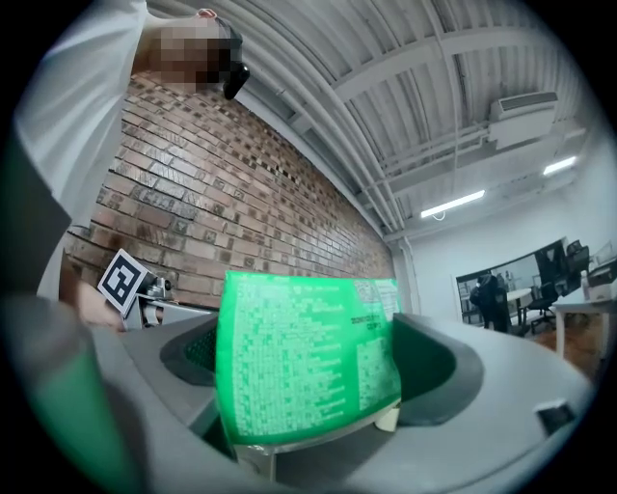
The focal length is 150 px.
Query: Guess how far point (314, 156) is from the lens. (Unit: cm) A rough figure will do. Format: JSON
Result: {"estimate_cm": 146}
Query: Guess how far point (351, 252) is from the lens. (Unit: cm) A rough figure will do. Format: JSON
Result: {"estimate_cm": 149}
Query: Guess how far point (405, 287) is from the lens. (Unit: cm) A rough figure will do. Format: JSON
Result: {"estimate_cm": 309}
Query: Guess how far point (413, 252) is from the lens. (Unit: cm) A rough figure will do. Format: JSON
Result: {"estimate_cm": 313}
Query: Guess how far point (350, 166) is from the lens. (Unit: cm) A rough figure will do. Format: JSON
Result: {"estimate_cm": 156}
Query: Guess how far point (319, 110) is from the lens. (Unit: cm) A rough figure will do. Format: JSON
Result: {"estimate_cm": 97}
